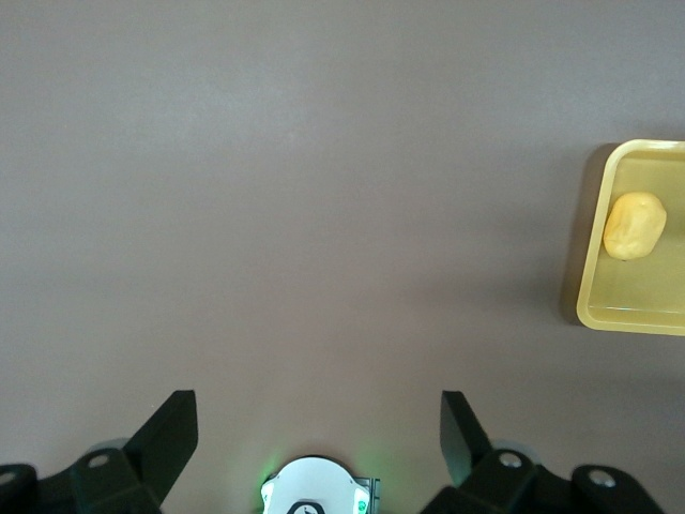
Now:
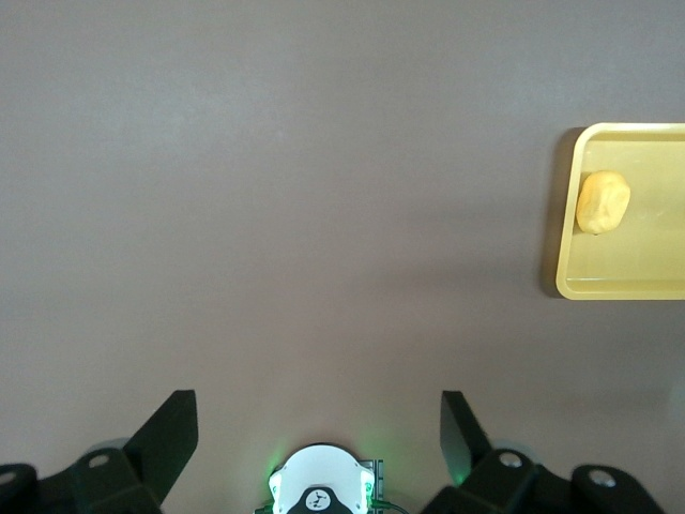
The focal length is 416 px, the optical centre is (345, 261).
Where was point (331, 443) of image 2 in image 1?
[326, 457]
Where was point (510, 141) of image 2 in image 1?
[534, 155]
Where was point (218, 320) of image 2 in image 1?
[220, 322]
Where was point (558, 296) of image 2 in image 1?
[578, 323]
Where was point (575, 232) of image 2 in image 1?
[601, 256]
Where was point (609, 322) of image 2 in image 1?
[634, 356]
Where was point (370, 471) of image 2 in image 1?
[366, 490]
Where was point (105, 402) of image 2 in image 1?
[106, 394]
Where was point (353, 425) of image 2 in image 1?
[351, 440]
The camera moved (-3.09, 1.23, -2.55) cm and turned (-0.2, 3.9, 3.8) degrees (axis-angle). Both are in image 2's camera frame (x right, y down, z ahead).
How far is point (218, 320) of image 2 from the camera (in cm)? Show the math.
Match in image 1: (220, 322)
Lens distortion: small
Without the rotation = (220, 322) rotated by (0.2, -3.9, -3.8) degrees = (193, 331)
Shift in x = 193 - 218 = -25 px
Pixels from centre = 193 - 345 = -152 px
Depth = (focal length · move right - pixels from centre · move ahead) / shift = (416 · (-3.09) - (-152) · (-2.55)) / (-25) = (-1285.44 - 387.6) / (-25) = -1673.04 / (-25) = 66.9 cm
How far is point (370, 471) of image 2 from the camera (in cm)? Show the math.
Match in image 1: (366, 490)
Lens distortion: small
Without the rotation = (366, 490) rotated by (0.2, -3.9, -3.8) degrees = (353, 487)
Shift in x = 353 - 370 = -17 px
Pixels from centre = 353 - 345 = 8 px
Depth = (focal length · move right - pixels from centre · move ahead) / shift = (416 · (-3.09) - 8 · (-2.55)) / (-17) = (-1285.44 - (-20.4)) / (-17) = -1265.04 / (-17) = 74.4 cm
